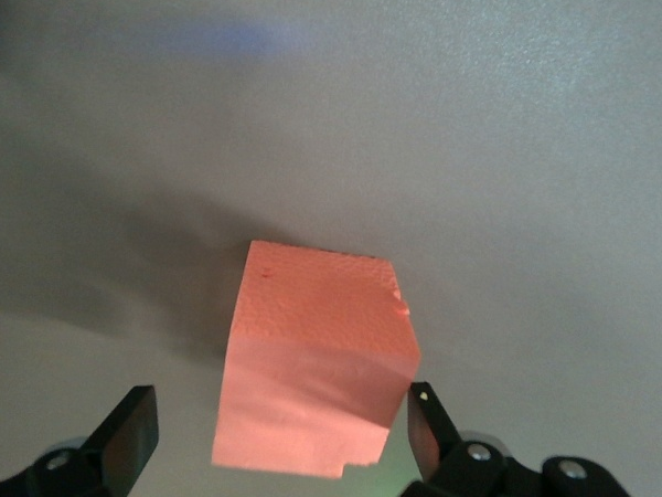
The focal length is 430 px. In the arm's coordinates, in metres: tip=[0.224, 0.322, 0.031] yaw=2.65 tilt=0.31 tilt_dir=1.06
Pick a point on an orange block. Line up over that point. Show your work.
Orange block: at (316, 371)
Spot straight below the gripper: (283, 389)
Gap right in the picture ≈ 0.013 m
Gap up in the picture ≈ 0.029 m
Picture right, in the arm's axes = (cos(yaw), sin(yaw)) = (cos(2.65), sin(2.65)) = (-0.882, 0.472)
Picture up, in the arm's axes = (-sin(yaw), cos(yaw)) = (-0.472, -0.882)
Move = gap right × picture right + gap up × picture up = 0.013 × (-0.882, 0.472) + 0.029 × (-0.472, -0.882) = (-0.025, -0.019) m
Target = tip + move = (0.224, 0.322) + (-0.025, -0.019) = (0.199, 0.303) m
Length of the move = √((-0.025)² + (-0.019)²) = 0.031 m
Lined up before moving (within 0.02 m)? 0.031 ≥ 0.02, so no
